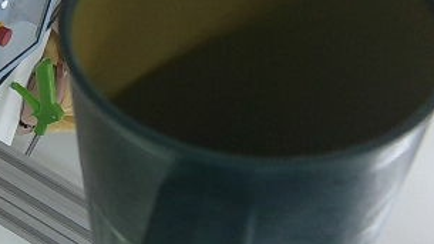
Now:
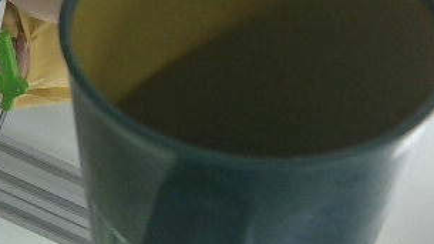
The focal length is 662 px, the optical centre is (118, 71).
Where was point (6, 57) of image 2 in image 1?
[46, 84]
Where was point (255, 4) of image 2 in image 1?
moved
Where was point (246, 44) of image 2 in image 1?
moved
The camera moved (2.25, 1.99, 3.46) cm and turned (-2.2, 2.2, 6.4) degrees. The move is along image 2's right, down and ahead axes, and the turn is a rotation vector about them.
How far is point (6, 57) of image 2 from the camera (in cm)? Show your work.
Match in image 1: (46, 84)
Lens distortion: small
With the camera's turn undone = (46, 84) rotated by (2.2, -2.2, -6.4) degrees = (21, 68)
Parallax in x = 21 - 6 = 15 px
Pixels from centre = 21 - 118 = -97 px
Depth = (focal length * move right - pixels from centre * move ahead) / parallax = (662 * 2.25 - (-97) * 3.46) / 15 = (1489.5 - (-335.62)) / 15 = 1825.12 / 15 = 121.7 cm
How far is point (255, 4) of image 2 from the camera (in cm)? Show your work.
Match in image 1: it moved, so can't triangulate
Estimated depth ≈ 17.1 cm
